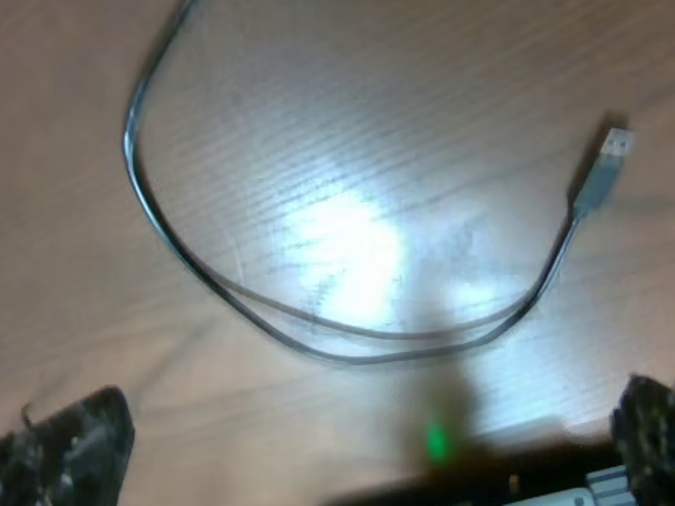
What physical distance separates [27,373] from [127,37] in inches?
8.87

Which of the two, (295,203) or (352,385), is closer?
(295,203)

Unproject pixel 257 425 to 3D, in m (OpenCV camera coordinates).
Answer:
(-0.053, 0.115, 0.330)

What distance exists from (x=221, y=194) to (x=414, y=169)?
9.3 cm

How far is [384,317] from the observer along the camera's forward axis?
0.275 meters

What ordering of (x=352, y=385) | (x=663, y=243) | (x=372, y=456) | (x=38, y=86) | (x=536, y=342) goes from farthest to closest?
1. (x=372, y=456)
2. (x=352, y=385)
3. (x=536, y=342)
4. (x=663, y=243)
5. (x=38, y=86)

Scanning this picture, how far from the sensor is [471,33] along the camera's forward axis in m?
0.194

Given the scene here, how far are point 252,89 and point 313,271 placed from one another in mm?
96

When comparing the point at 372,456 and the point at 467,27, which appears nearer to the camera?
the point at 467,27

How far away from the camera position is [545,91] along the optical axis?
20.4 cm

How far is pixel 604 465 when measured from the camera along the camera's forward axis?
0.334 m

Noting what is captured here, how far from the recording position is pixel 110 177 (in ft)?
0.780

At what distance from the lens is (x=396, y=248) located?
250 millimetres

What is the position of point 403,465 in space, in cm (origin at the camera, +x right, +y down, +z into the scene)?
(4.8, 15.2, 34.7)

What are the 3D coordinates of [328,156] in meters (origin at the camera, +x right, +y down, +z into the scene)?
(-0.004, -0.044, 0.226)

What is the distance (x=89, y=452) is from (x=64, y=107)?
0.183 m

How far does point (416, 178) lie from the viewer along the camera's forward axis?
22.9cm

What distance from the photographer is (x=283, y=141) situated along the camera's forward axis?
22.3 centimetres

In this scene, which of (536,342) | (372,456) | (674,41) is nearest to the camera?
(674,41)

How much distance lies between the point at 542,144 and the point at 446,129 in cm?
4.5

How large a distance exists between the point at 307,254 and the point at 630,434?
0.613 feet

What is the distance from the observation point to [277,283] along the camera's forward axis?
26.6 centimetres
